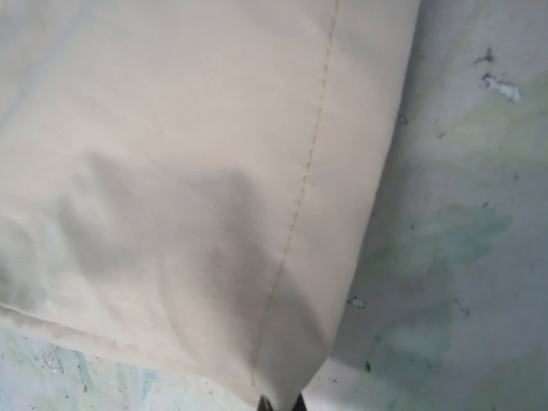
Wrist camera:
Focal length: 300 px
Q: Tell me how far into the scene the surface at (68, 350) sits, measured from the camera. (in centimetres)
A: 16.0
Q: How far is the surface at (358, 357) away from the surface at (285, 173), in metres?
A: 0.069
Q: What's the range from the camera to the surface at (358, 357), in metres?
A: 0.108
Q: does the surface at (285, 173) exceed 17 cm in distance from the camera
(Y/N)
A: N
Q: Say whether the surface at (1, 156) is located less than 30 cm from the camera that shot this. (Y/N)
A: Y
